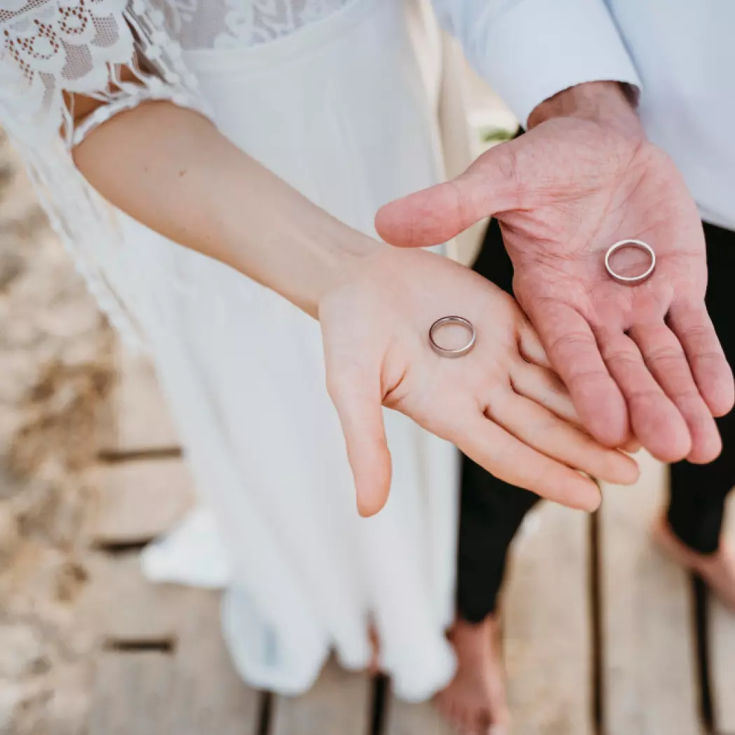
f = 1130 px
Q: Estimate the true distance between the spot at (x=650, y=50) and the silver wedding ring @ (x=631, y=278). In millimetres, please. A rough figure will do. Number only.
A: 107
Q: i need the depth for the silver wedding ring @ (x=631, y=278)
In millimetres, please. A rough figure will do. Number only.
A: 483
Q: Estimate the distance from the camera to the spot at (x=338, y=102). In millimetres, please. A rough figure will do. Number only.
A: 514
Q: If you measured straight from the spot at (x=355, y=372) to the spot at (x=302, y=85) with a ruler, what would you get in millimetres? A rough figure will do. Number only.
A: 139
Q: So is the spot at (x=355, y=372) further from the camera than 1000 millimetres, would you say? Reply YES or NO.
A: NO.
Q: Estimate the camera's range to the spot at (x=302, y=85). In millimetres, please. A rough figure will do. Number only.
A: 504
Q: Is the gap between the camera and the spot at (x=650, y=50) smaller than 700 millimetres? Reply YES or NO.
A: YES.
